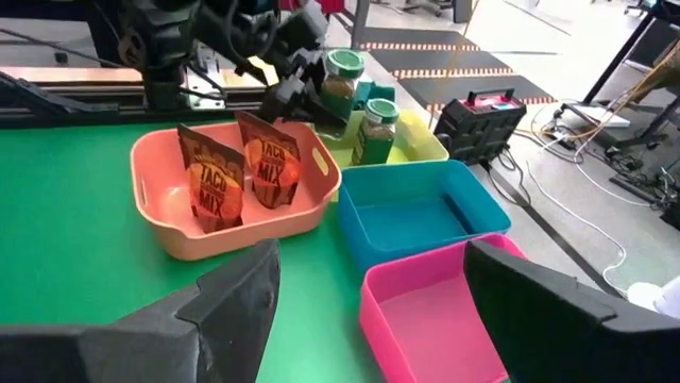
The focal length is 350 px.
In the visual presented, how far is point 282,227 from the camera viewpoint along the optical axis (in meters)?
0.389

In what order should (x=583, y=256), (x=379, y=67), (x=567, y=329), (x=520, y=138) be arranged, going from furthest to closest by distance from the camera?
(x=379, y=67), (x=520, y=138), (x=583, y=256), (x=567, y=329)

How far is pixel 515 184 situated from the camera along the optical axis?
7.366ft

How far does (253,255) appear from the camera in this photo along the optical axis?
89mm

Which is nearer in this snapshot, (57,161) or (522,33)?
(57,161)

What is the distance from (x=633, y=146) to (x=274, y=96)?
3.529m

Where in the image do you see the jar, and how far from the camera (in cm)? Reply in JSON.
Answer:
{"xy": [342, 73], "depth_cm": 41.0}

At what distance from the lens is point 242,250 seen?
0.395m

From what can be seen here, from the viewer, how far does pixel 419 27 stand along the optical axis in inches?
175.44

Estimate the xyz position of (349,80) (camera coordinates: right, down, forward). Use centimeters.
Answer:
(0.4, -13.9, 41.9)

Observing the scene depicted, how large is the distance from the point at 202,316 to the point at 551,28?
6458 mm

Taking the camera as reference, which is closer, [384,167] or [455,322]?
[455,322]

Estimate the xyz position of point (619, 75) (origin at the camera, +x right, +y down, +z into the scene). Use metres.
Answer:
(2.717, -1.177, 3.342)

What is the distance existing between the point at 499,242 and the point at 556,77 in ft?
14.288

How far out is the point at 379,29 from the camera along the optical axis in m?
4.144

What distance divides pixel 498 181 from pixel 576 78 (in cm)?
269.4

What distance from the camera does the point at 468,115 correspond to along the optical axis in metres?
1.899

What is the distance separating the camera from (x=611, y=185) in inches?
96.43
